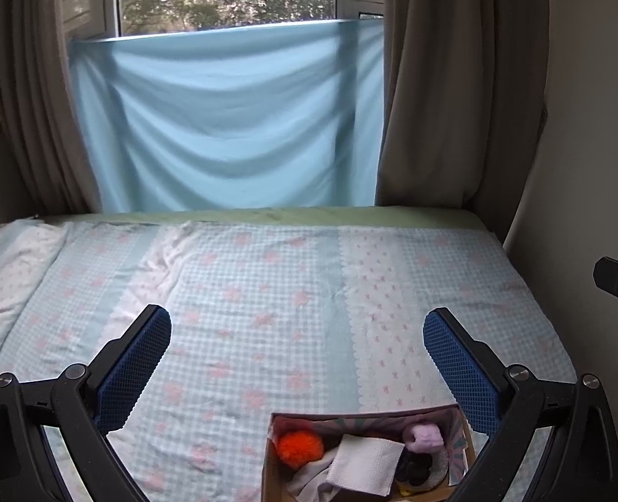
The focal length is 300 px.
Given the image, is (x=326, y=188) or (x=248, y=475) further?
(x=326, y=188)

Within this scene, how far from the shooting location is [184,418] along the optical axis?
477 millimetres

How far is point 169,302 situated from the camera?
2.259 feet

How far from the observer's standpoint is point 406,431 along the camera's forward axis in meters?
0.427

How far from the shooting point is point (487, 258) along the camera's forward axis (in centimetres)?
80.0

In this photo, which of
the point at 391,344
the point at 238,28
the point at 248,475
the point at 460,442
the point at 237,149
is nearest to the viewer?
the point at 460,442

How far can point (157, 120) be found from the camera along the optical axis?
3.206 ft

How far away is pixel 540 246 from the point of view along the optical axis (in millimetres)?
820

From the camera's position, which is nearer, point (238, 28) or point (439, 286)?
point (439, 286)

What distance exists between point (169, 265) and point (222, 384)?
398 millimetres

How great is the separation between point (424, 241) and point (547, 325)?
0.457 meters

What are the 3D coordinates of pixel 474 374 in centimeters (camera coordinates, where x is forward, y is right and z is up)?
(7.9, 5.1, -4.0)

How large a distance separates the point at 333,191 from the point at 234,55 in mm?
661

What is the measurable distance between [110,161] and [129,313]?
79.6 cm

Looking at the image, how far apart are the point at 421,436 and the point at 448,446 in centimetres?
9.6

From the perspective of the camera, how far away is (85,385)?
63 mm

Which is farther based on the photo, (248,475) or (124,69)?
(124,69)

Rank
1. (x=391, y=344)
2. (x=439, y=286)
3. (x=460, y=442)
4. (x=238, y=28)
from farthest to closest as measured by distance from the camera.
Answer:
(x=238, y=28) → (x=439, y=286) → (x=391, y=344) → (x=460, y=442)

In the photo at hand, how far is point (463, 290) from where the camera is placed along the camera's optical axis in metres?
0.719

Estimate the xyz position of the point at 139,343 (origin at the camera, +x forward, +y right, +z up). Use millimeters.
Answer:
(89, -58, -33)

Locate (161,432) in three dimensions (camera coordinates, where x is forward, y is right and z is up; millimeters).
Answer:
(445, -272, -354)

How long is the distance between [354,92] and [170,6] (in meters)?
0.761

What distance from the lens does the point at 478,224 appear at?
0.943 metres
